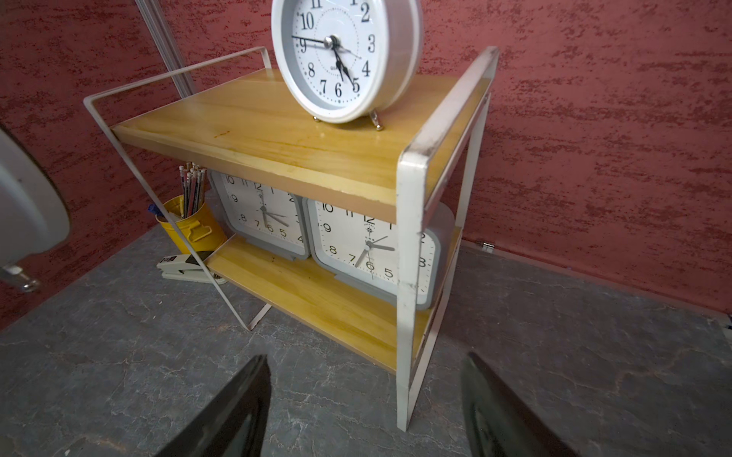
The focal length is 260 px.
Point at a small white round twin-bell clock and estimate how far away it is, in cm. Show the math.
Position in the image: (347, 45)
Edge pixels: (278, 63), (418, 63)
Apparent span = 418 - 278 = 140 px
Actual span ~ 8.9 cm
Distance = focal length * actual span / apparent span = 260 * 8.9 / 140 = 16.5 cm
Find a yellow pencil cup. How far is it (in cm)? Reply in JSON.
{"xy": [199, 226], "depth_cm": 51.4}
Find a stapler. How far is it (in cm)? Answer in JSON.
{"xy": [179, 267], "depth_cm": 51.8}
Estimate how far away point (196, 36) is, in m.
0.601
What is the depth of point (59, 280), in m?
0.579
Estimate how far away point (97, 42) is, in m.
0.544
